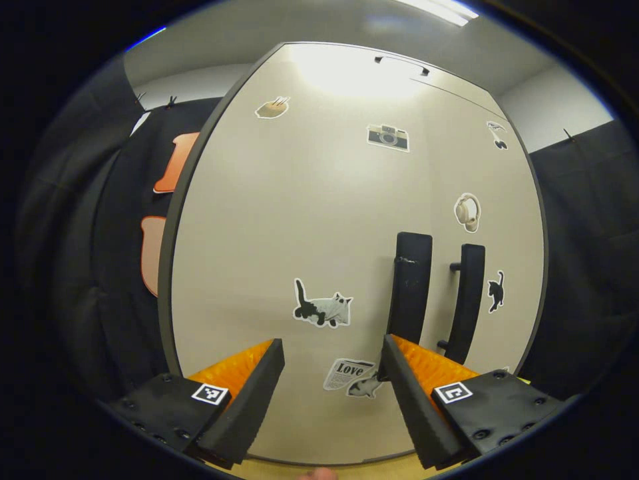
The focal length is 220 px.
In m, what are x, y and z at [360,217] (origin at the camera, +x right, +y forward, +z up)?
(0.038, 0.195, 0.024)

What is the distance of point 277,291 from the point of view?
0.18 meters

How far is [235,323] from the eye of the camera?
0.572 feet

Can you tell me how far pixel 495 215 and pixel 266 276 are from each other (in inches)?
11.02

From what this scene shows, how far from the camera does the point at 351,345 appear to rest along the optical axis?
0.570ft

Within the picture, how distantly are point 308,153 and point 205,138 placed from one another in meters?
0.13

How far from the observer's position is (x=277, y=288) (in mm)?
181

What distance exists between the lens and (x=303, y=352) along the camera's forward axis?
0.17 m

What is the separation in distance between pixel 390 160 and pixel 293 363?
0.25m

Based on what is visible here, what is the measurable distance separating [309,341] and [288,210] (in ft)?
0.45

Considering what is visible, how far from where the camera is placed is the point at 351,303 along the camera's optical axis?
0.18m

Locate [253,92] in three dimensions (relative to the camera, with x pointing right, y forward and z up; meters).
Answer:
(-0.096, 0.222, 0.235)

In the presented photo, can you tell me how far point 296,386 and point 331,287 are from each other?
12.3cm

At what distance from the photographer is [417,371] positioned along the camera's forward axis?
8.6 centimetres

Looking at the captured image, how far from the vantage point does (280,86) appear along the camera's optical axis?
0.23 metres

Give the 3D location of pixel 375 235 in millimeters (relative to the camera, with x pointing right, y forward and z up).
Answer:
(51, 192, 5)

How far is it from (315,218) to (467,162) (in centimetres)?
21.8

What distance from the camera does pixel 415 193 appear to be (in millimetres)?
201
